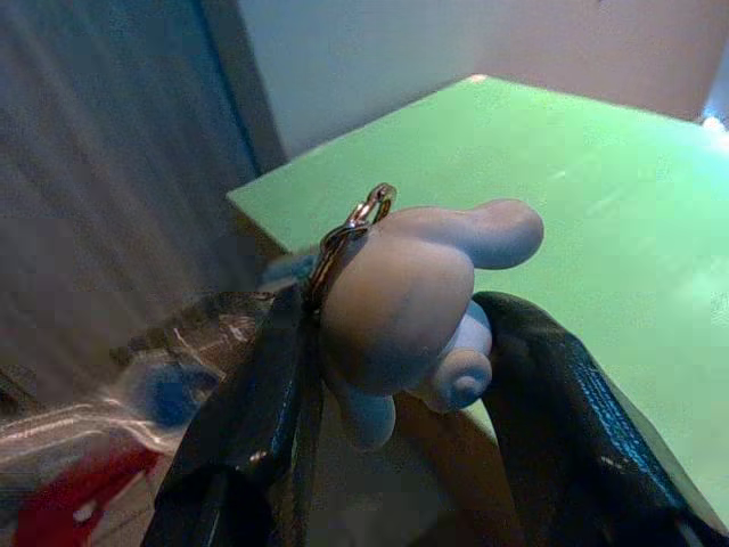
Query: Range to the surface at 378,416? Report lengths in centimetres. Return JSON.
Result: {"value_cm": 9.2}
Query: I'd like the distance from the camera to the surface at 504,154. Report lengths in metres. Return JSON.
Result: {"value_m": 0.557}
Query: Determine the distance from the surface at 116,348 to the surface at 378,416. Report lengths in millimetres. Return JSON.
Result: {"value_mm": 845}
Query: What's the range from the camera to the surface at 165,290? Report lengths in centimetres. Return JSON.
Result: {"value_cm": 80.4}
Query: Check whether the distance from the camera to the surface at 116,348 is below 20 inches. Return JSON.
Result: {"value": false}
